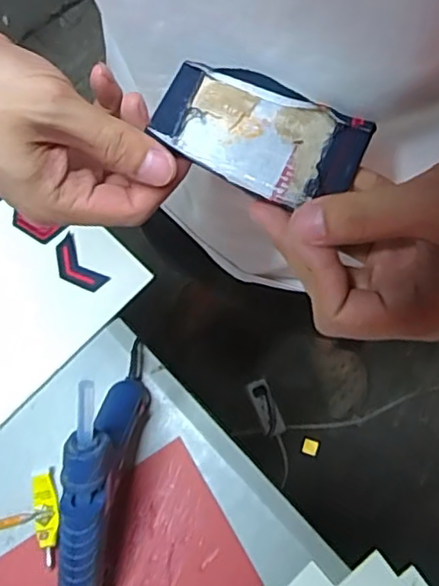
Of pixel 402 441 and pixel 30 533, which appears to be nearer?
pixel 30 533

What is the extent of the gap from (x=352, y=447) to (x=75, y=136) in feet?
3.65

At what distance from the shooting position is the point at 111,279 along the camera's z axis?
0.61 metres

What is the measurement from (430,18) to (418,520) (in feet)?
3.77

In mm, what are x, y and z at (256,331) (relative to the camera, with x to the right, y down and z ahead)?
(79, 78, 1321)

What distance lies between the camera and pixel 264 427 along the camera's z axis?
1238mm

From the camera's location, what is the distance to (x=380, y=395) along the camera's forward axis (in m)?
1.26

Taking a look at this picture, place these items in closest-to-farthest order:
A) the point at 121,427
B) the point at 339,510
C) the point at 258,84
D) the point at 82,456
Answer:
the point at 258,84, the point at 82,456, the point at 121,427, the point at 339,510

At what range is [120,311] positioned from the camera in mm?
612

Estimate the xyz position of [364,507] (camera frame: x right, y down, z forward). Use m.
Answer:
(0.278, 0.403, 1.225)

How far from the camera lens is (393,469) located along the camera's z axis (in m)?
1.24

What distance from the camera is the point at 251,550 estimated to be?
1.817ft

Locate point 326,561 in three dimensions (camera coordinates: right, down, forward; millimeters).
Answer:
(90, 222, 545)

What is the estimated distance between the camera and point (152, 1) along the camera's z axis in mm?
290

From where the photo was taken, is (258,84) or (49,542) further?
(49,542)

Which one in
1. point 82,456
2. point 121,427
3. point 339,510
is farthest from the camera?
point 339,510

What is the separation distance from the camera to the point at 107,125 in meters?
0.27

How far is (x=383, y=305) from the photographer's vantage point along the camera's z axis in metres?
0.26

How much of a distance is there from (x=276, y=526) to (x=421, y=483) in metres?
0.77

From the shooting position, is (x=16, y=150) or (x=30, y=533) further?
(x=30, y=533)

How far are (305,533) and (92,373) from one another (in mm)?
236

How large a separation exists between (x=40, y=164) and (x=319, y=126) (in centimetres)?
13.1

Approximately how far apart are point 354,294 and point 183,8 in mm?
160
